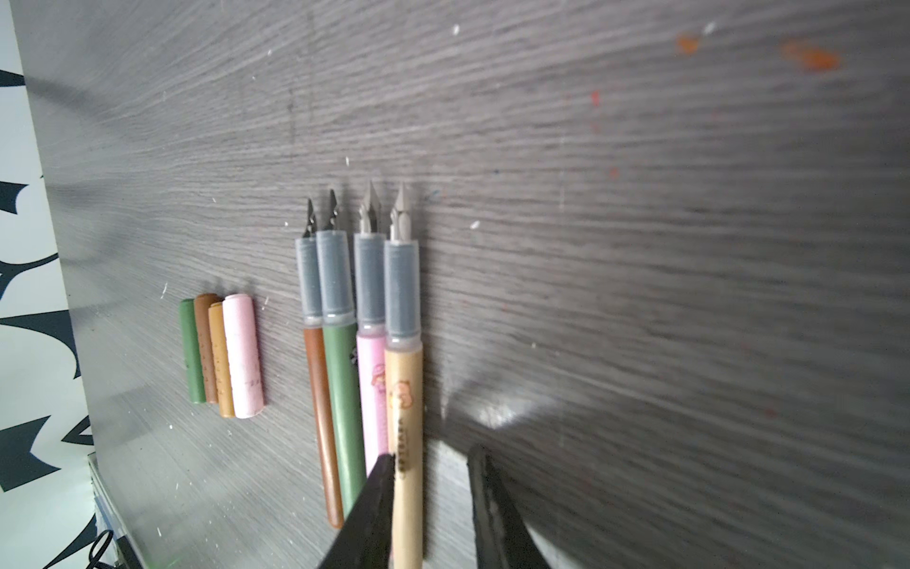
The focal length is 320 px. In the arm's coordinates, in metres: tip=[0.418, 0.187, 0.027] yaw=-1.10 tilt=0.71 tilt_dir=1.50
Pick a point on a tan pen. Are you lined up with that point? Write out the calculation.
Tan pen: pixel (404, 394)
Going straight down, the gripper lands at: (450, 452)
Gap right in the picture ≈ -0.009 m
Gap up in the picture ≈ 0.020 m
Picture right, in the arm's axes = (cos(yaw), sin(yaw)) = (cos(-1.10), sin(-1.10)) = (0.454, -0.891)
Picture up, in the arm's axes = (-sin(yaw), cos(yaw)) = (0.891, 0.454)
Move = gap right * picture right + gap up * picture up = -0.009 * (0.454, -0.891) + 0.020 * (0.891, 0.454) = (0.014, 0.017) m
New position = tip + move = (0.418, 0.187) + (0.014, 0.017) = (0.432, 0.204) m
Length of the move = sqrt(0.014^2 + 0.017^2) = 0.022 m
Lined up (within 0.02 m)? 0.022 >= 0.02, so no
